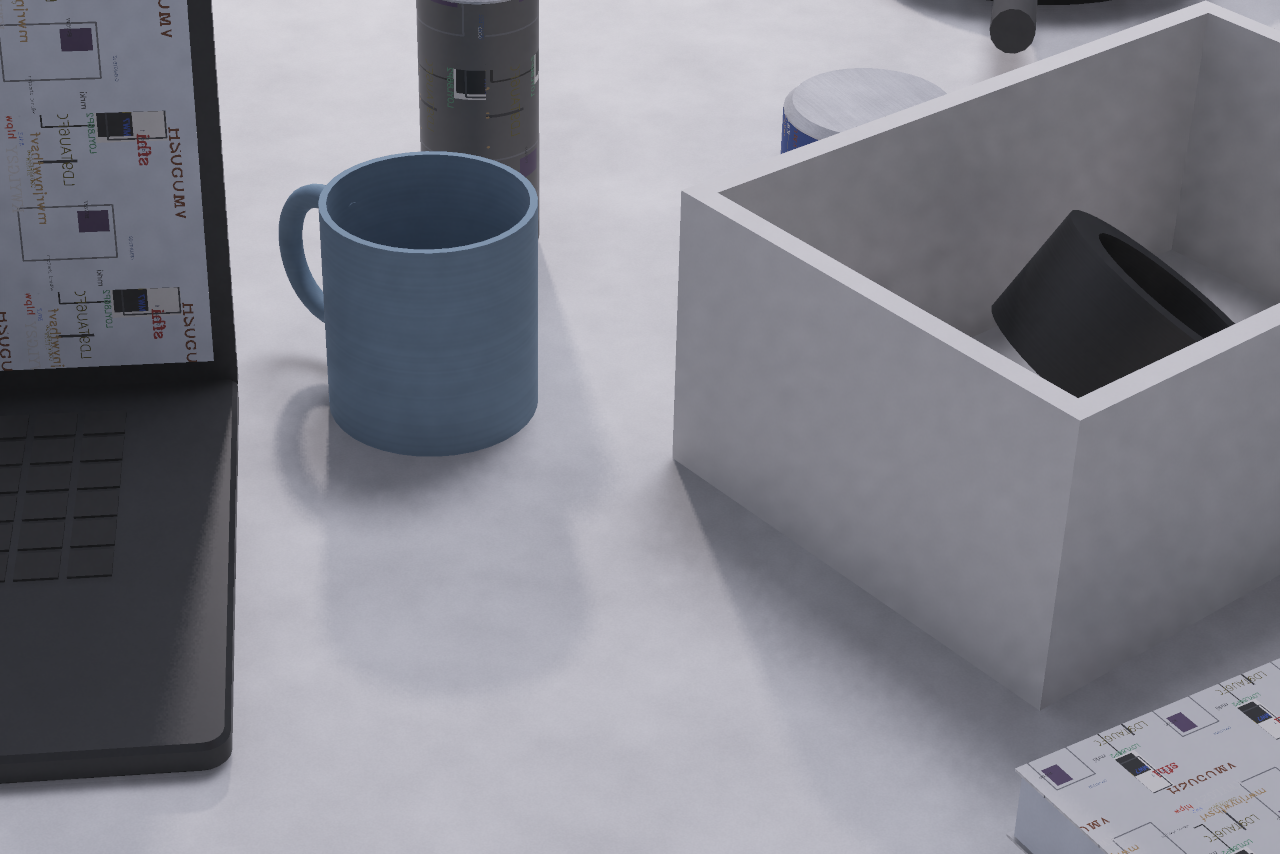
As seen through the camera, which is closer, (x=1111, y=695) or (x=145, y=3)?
(x=1111, y=695)

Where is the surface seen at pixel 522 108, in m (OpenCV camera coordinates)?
(-0.051, -0.139, 1.084)

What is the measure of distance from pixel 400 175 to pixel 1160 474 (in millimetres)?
342

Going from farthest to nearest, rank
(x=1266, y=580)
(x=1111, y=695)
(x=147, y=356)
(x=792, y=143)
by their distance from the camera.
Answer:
(x=792, y=143), (x=147, y=356), (x=1266, y=580), (x=1111, y=695)

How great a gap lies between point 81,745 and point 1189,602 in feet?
1.29

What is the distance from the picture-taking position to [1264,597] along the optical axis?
3.031 ft

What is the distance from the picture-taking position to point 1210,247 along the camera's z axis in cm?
112.4

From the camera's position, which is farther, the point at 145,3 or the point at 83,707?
the point at 145,3

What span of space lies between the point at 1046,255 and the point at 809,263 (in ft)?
0.40

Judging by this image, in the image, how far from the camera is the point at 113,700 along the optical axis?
841 millimetres

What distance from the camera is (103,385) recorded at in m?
1.01

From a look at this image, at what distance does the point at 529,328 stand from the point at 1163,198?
315 mm

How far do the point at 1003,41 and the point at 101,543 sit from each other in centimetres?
52.0

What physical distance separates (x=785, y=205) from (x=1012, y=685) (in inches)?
8.21

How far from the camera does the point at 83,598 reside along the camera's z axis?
34.97 inches

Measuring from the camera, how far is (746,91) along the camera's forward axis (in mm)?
1283

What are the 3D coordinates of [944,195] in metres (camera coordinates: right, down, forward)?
(0.124, -0.095, 1.017)

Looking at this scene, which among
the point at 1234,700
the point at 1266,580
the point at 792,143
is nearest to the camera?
the point at 1234,700

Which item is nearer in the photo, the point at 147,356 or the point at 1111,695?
the point at 1111,695

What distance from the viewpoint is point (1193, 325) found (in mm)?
1001

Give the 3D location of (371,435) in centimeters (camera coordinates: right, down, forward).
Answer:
(-10.7, 0.3, 99.3)

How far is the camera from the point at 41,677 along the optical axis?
850 mm

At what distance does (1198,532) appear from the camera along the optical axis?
2.894ft
